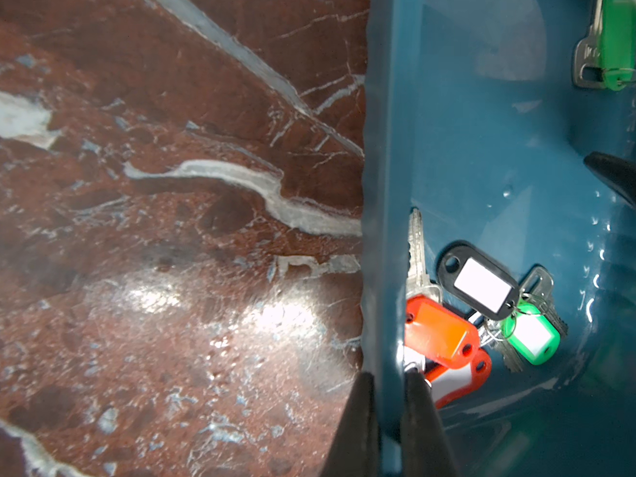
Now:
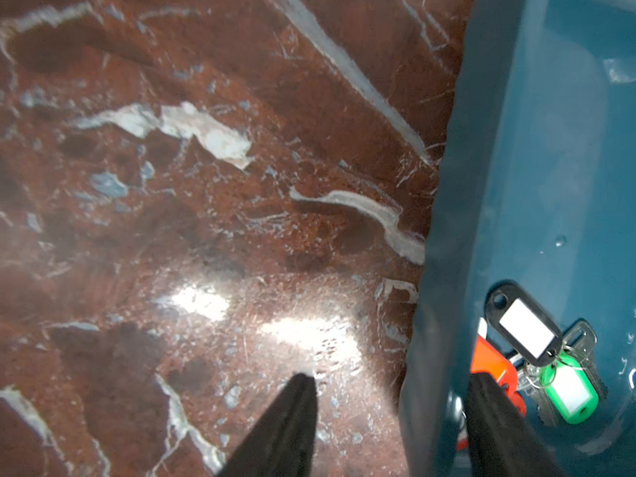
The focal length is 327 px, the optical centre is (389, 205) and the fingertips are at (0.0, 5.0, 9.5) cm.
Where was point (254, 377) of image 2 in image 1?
[132, 394]
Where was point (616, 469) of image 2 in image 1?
[579, 396]
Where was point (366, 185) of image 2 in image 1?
[230, 148]
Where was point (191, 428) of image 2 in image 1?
[61, 466]
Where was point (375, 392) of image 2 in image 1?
[289, 380]
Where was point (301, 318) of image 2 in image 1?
[178, 318]
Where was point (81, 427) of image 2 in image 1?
out of view
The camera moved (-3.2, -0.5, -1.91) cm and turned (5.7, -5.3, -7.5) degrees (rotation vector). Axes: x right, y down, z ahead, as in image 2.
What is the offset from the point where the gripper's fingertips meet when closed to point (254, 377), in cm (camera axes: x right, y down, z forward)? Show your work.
Same point in image 1: (132, 394)
Lens distortion: small
With the camera's turn undone = (132, 394) rotated by (-5.7, 5.3, 7.5) degrees = (141, 391)
Shift in x = 141 - 254 = -113 px
Pixels from centre = 141 - 389 = -248 px
Depth = (focal length * move right - pixels from centre * move ahead) / shift = (327 * (-3.2) - (-248) * (-1.91)) / (-113) = (-1046.4 - 473.68) / (-113) = -1520.08 / (-113) = 13.5 cm
Right of the camera ≈ -5.6 cm
Down from the camera ≈ 6.7 cm
From the fingertips = (right, down, depth) - fingertips = (-5.6, 6.7, 13.5) - (0.0, 5.0, 9.5) = (-5.6, 1.7, 4.0) cm
Between the fingers? no
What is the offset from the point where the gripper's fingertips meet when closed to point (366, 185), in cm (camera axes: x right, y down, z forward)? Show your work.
Same point in image 1: (230, 148)
Lens distortion: small
With the camera's turn undone = (230, 148) rotated by (-5.7, 5.3, 7.5) degrees = (274, 165)
Shift in x = 274 - 366 = -92 px
Pixels from centre = 274 - 389 = -115 px
Depth = (focal length * move right - pixels from centre * move ahead) / shift = (327 * (-3.2) - (-115) * (-1.91)) / (-92) = (-1046.4 - 219.65) / (-92) = -1266.05 / (-92) = 13.8 cm
Right of the camera = (x - centre x) * depth / focal length = (366 - 389) * 13.8 / 327 = -1.0 cm
Down from the camera = (y - centre y) * depth / focal length = (185 - 205) * 13.8 / 327 = -0.8 cm
From the fingertips = (right, down, depth) - fingertips = (-1.0, -0.8, 13.8) - (0.0, 5.0, 9.5) = (-1.0, -5.8, 4.3) cm
Between the fingers? no
